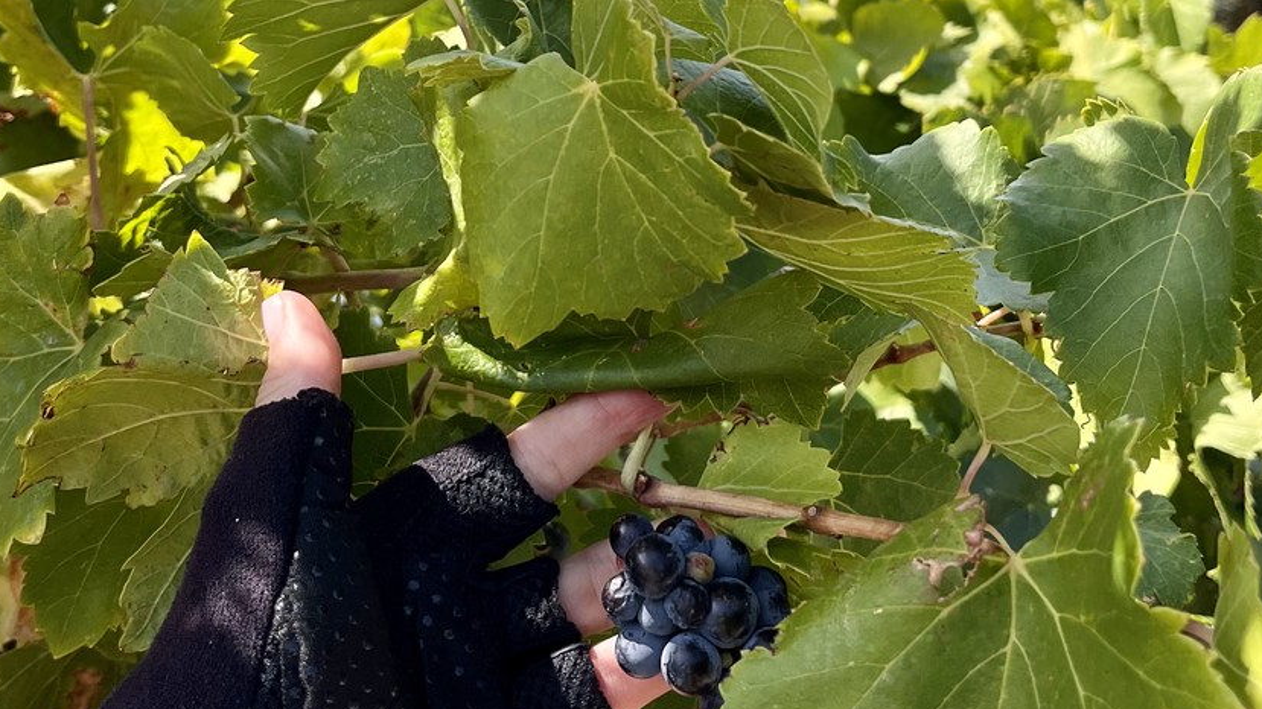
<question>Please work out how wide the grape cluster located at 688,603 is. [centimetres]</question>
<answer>Around 4.2 cm across.</answer>
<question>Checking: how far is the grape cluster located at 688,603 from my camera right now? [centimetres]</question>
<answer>I'd say 41.9 cm.</answer>
